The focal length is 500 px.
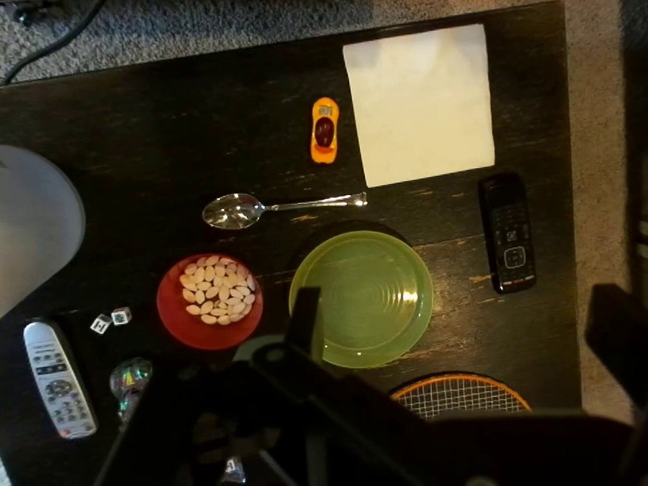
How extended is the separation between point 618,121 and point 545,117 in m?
0.532

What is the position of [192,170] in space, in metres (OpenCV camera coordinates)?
(-0.153, -0.085, 0.596)

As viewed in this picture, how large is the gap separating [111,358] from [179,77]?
359 mm

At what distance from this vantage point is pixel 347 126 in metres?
0.588

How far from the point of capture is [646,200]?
987mm

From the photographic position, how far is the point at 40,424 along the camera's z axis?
2.218ft

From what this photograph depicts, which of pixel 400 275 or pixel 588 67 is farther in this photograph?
pixel 588 67

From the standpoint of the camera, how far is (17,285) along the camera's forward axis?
472 millimetres

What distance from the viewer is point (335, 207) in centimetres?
61.2

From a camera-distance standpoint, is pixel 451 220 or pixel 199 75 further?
pixel 451 220

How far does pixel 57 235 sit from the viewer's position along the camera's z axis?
0.550 meters

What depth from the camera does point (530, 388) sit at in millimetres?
687

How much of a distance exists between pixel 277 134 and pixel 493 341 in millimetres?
399

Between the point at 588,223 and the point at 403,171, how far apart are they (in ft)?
2.141

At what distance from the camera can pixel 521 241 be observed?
2.033ft

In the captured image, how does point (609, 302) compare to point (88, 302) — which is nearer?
point (609, 302)

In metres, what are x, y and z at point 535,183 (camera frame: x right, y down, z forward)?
(0.270, -0.076, 0.613)

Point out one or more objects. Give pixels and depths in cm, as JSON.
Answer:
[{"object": "silver remote", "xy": [60, 381], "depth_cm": 64.8}, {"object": "orange toy car", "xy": [325, 131], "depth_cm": 57.5}, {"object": "green plate", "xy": [364, 300], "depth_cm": 64.8}, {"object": "spoon", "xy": [235, 210], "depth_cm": 59.0}]
